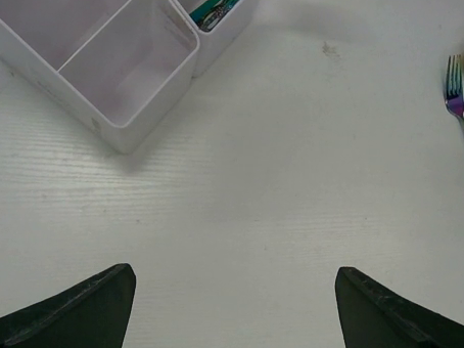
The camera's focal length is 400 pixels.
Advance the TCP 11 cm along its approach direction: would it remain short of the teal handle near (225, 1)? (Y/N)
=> Y
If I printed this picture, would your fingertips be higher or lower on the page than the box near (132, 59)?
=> lower
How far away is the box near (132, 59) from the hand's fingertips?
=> 24.9 cm
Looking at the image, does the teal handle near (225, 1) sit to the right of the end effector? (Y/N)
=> N
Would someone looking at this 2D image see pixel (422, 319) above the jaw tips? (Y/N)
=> N
